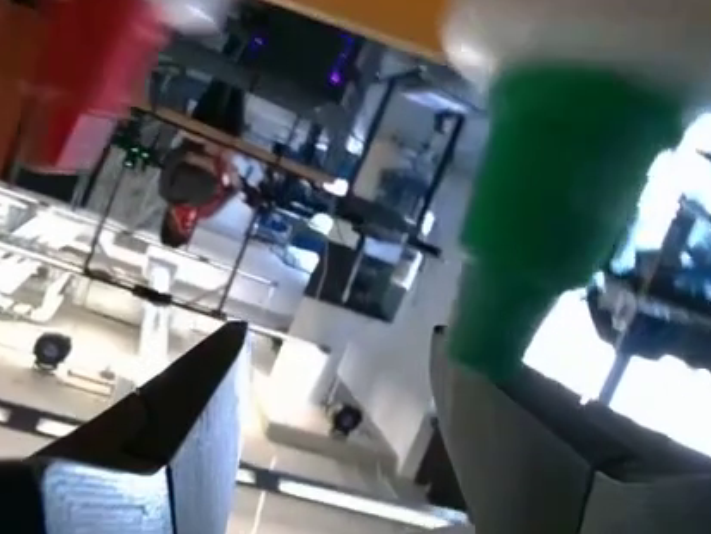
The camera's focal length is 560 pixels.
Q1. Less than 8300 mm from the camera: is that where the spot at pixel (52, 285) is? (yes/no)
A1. Yes.

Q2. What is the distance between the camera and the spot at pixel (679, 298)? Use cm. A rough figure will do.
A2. 310 cm.

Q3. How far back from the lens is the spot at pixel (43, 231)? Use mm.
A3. 3458 mm.

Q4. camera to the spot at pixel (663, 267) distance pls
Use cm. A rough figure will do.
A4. 307 cm.

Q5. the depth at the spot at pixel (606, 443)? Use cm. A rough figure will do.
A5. 7 cm.

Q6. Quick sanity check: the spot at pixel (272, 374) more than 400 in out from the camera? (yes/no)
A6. No.

